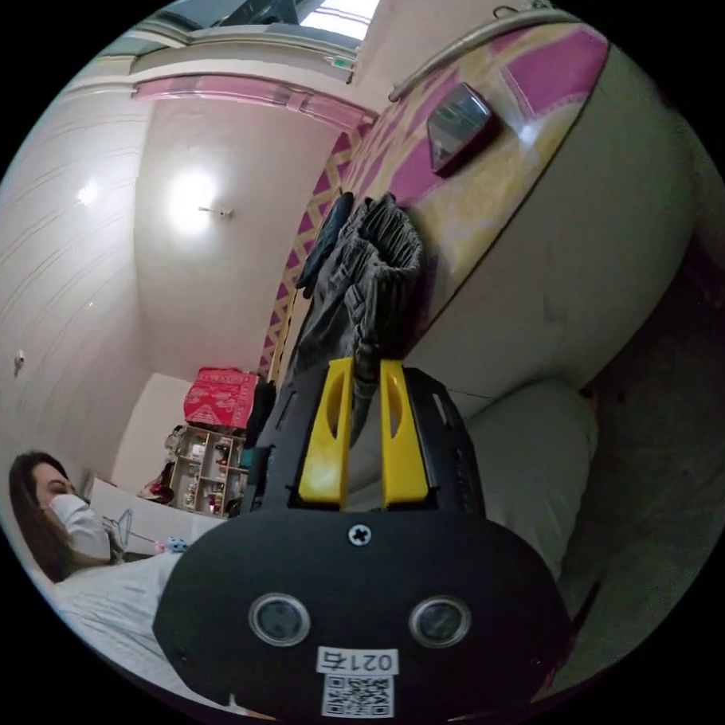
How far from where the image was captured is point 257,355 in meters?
3.112

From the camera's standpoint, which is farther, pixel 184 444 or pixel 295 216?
pixel 184 444

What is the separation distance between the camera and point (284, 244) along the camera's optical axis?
2.031 metres

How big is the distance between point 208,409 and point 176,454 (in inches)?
32.00

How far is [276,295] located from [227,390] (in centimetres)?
168.3

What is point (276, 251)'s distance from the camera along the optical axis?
2067 mm

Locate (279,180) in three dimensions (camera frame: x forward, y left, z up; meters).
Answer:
(1.554, 0.756, 1.628)

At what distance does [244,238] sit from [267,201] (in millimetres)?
453

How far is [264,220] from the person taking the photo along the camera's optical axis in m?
1.812

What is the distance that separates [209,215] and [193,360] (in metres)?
2.250

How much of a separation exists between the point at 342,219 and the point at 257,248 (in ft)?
6.300

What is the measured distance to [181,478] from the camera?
2.301m

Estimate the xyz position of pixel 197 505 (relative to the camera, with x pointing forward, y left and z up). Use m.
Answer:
(2.165, 2.198, -1.889)

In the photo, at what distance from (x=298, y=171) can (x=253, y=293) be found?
1417 mm

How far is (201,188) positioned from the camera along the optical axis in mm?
1418

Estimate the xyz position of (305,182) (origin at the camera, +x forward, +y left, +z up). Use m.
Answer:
(1.601, 0.517, 1.608)

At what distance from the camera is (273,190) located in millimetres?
1614

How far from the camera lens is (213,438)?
2847mm

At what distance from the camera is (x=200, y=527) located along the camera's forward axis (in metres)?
1.710
